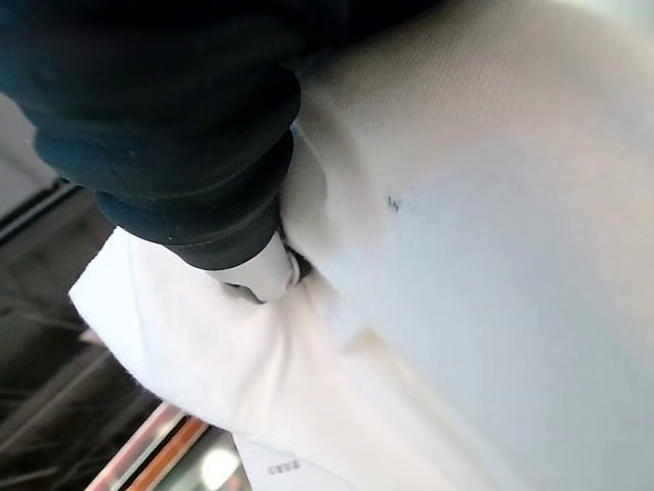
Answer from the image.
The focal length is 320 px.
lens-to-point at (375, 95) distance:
6.9 cm.
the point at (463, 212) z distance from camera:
7.3 cm.
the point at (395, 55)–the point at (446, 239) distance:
4.1 cm.
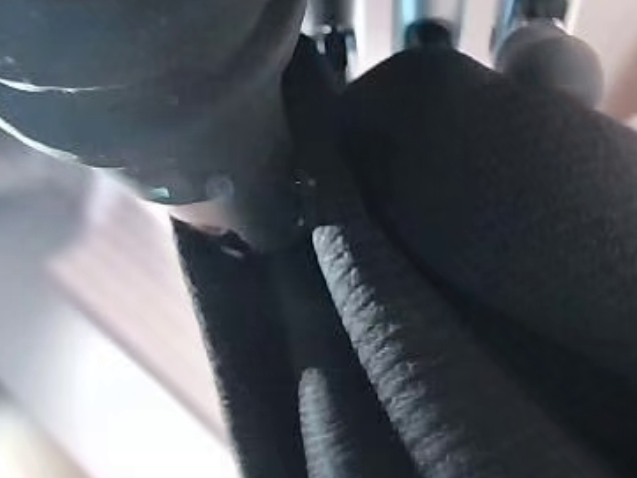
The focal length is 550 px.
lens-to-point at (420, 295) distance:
7.0 cm.
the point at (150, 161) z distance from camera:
7.1 cm.
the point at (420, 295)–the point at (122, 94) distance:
4.3 cm.
